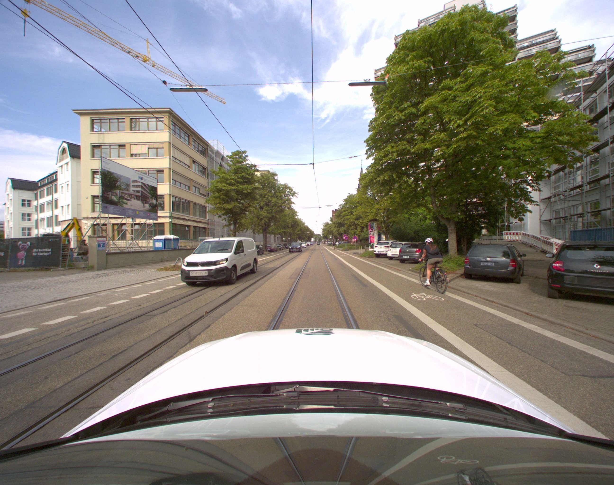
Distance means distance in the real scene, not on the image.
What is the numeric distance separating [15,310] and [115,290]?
2.39 metres

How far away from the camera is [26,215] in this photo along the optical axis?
65435mm

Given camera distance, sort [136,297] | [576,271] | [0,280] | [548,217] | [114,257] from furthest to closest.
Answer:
1. [548,217]
2. [114,257]
3. [0,280]
4. [136,297]
5. [576,271]

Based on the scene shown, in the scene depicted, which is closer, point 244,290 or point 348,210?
point 244,290

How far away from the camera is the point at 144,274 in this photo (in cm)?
1215

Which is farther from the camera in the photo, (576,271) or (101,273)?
(101,273)

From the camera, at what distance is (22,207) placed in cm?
6495

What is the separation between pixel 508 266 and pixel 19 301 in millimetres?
15550

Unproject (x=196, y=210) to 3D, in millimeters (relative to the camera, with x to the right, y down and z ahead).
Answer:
(-21440, -5715, 42791)

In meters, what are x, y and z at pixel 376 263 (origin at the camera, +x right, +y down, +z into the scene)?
(4.77, 1.60, 16.81)

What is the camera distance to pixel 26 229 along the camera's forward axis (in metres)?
72.5

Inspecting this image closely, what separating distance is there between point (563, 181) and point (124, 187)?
35364 mm

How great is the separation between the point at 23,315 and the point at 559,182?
114ft

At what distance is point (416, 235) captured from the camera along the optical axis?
2757 cm

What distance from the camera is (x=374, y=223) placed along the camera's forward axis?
29044 mm

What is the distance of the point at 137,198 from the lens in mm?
17106

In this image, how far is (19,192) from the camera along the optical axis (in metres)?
64.3

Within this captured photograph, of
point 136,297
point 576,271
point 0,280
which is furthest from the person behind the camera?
point 0,280

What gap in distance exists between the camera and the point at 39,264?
13458 mm

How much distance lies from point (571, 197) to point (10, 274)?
38.7 meters

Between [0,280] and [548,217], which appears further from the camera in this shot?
[548,217]

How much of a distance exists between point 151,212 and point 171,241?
411 cm

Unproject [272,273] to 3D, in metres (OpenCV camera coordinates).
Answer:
(-1.93, 1.58, 11.28)
